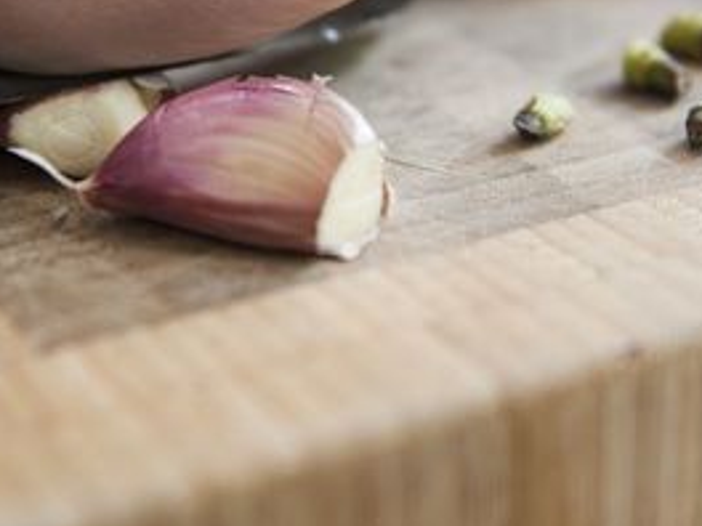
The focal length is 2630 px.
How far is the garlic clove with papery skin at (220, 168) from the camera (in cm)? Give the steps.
Opposite edges: (93, 174), (384, 219)
True size ≈ 2.9 cm
Apparent size = sqrt((384 - 93)^2 + (219 - 174)^2) = 294 px
Distance = focal length * true size / apparent size = 2630 * 2.9 / 294 = 25.9 cm
